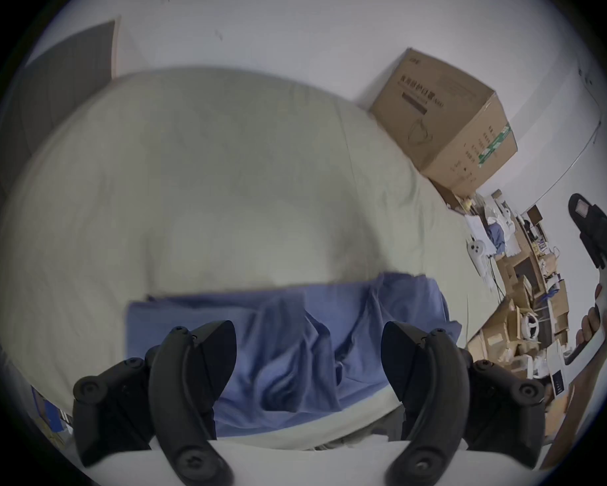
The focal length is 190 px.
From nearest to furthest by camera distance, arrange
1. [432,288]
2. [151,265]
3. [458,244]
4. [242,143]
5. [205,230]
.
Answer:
1. [151,265]
2. [205,230]
3. [432,288]
4. [242,143]
5. [458,244]

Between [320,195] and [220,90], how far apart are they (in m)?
0.495

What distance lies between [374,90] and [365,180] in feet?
2.948

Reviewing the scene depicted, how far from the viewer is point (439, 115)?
1.694 feet

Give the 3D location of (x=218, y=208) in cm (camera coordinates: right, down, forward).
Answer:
(-11.8, -4.8, 24.1)

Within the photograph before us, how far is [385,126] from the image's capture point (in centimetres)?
82.3

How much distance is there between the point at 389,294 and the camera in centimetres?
23.2

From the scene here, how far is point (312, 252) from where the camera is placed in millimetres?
262

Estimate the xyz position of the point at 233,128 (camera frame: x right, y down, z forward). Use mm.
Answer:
(-153, -245, 338)

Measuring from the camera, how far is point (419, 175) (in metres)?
0.626

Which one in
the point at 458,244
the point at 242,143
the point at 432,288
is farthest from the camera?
the point at 458,244

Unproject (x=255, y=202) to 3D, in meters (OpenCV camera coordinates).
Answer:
(-0.071, -0.059, 0.268)

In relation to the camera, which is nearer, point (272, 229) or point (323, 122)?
point (272, 229)

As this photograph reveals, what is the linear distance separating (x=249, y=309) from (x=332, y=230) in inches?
7.01

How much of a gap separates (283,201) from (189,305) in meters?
0.198

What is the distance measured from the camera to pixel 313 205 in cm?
30.8

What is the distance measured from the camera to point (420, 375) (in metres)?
0.055

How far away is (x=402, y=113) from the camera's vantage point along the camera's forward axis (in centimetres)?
70.0

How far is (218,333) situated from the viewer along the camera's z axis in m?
0.085

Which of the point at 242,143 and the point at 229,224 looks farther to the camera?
the point at 242,143

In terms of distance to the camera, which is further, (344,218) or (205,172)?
(344,218)

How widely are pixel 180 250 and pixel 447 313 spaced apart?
40.7 centimetres

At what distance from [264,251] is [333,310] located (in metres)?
0.112
